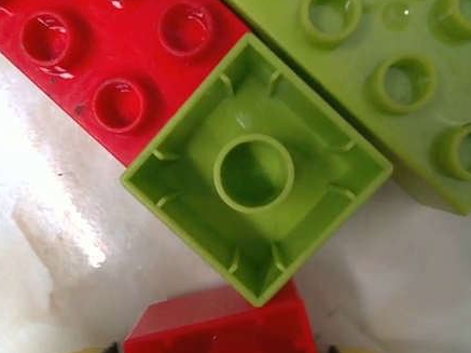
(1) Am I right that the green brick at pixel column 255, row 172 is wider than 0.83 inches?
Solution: Yep
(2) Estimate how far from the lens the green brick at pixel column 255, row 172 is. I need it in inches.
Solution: 3.2 inches
